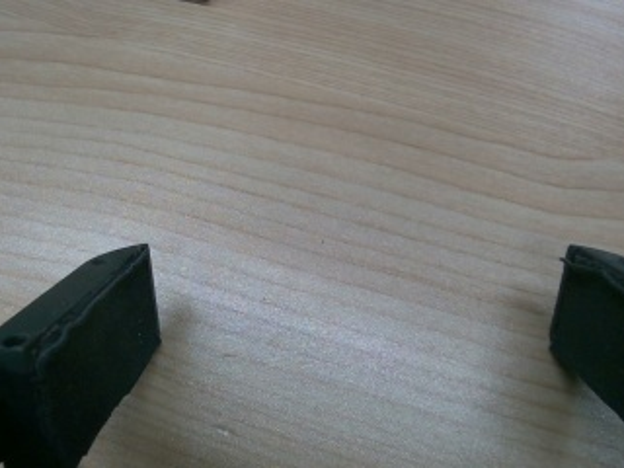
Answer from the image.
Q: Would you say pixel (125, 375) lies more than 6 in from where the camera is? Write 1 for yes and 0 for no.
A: 0
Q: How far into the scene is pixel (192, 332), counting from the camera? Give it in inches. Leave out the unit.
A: 4
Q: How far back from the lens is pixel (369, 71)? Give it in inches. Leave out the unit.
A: 5
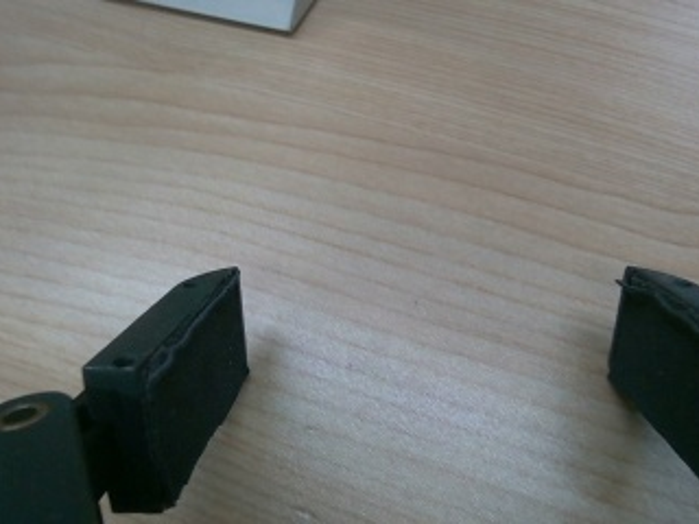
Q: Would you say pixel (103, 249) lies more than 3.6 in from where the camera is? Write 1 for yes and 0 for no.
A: 1
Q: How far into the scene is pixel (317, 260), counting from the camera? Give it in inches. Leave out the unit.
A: 5
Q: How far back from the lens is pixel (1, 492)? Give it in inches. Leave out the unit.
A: 2
